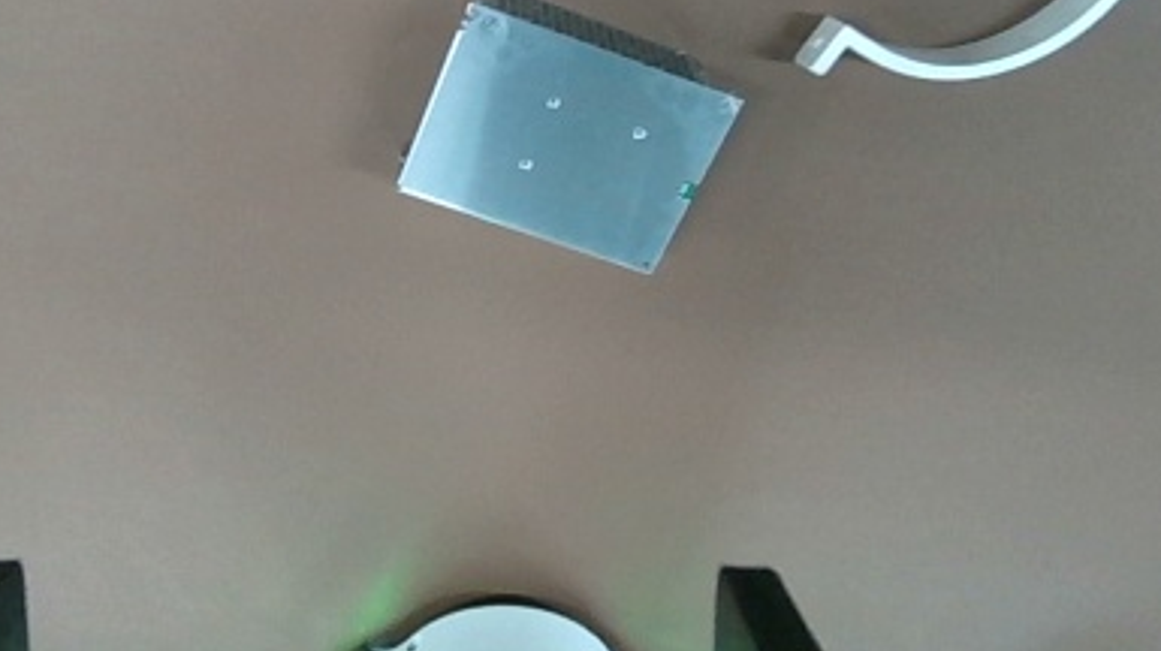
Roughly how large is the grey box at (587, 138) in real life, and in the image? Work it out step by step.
Real size ≈ 12.9 cm
Edges: (437, 82), (700, 181)
Apparent size = √((700 − 437)² + (181 − 82)²) = 281 px
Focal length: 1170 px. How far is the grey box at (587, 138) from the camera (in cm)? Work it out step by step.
Depth = focal length × real size / apparent size = 1170 × 12.9 / 281 = 53.7 cm
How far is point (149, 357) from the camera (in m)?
0.641
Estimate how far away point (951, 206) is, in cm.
58.3
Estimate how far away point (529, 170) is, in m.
0.539
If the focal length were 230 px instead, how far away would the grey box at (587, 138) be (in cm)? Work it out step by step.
Depth = focal length × real size / apparent size = 230 × 12.9 / 281 = 10.6 cm
